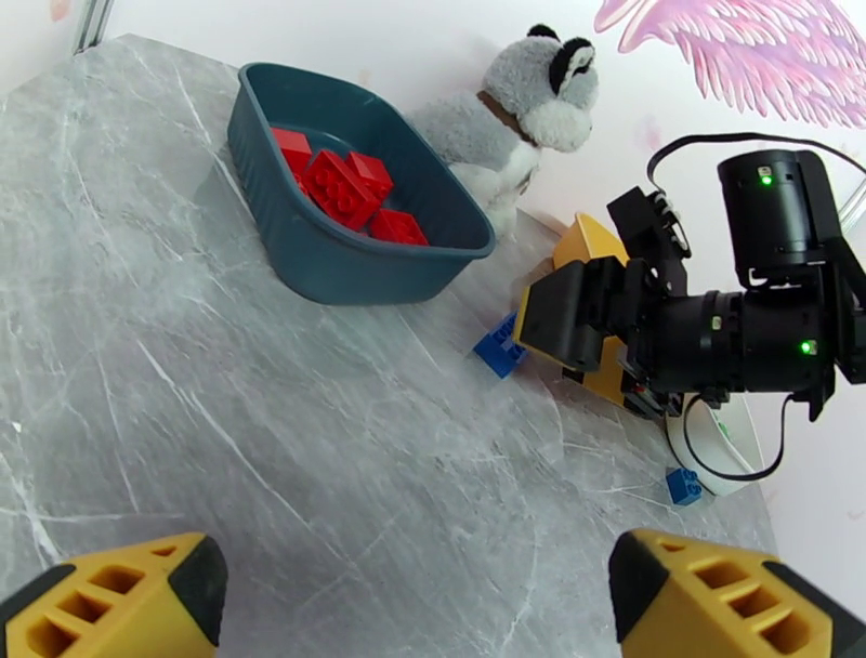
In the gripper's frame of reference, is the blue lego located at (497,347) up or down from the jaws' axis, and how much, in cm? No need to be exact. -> 7cm down
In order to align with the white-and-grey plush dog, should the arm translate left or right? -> Right
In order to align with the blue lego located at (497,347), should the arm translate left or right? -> Right
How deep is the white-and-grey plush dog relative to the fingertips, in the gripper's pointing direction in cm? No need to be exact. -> 33cm
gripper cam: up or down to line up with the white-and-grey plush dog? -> Up
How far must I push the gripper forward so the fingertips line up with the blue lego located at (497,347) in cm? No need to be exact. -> 23cm
